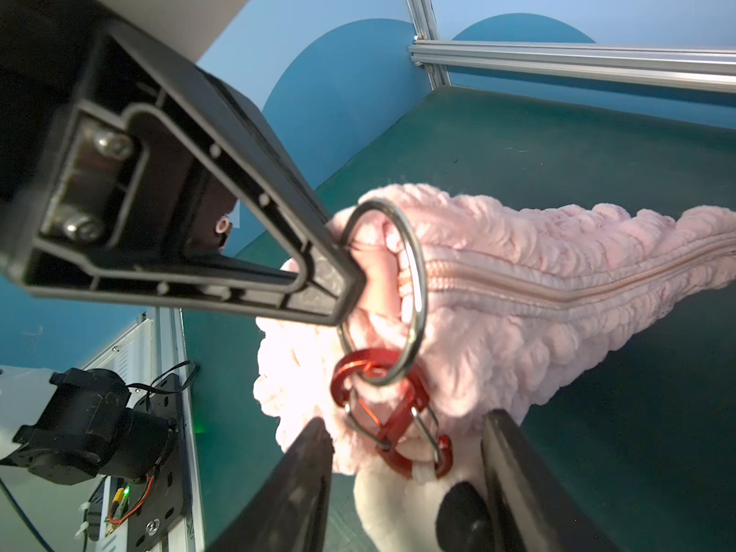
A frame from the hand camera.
The actual distance between point (673, 198) and point (658, 217) is close to 24.8 cm.
The actual distance between point (386, 94) and point (682, 374) is close to 67.6 cm.
The actual distance between point (92, 64) and point (356, 336) is close to 9.0 cm.
Of point (658, 217) and point (386, 94), the camera is closer to point (658, 217).
In this image, the depth of point (92, 64) is roughly 7.8 cm.
From the viewpoint of this photo, point (673, 198) is 31.9 cm away.
The camera depth at point (449, 359) is 9.3 cm.
In this photo, of point (356, 336) and point (682, 374), the one closer to the camera is point (356, 336).
